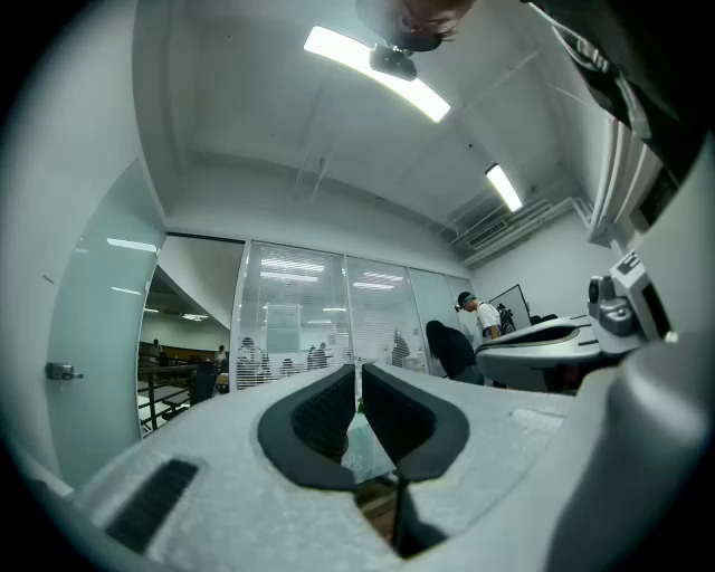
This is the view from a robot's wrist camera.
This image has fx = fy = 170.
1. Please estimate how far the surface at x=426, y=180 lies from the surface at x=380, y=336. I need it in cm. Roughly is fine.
231 cm
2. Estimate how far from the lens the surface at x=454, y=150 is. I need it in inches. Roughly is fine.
68 in
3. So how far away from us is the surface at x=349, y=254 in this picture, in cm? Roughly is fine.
205 cm
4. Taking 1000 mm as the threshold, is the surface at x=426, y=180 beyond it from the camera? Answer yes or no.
yes
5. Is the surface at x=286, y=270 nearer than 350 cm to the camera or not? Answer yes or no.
yes
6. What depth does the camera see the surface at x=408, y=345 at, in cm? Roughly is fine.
200 cm
